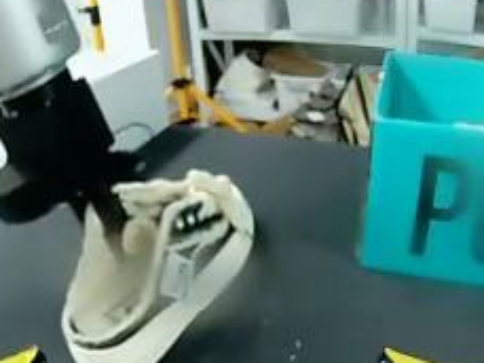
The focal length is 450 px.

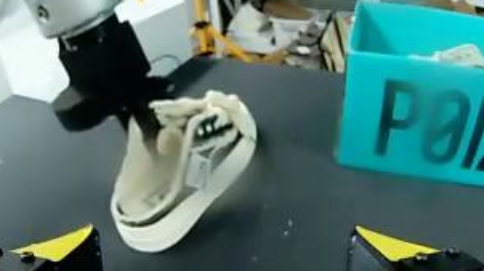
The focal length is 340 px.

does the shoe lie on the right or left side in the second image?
left
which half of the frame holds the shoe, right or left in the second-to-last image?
left
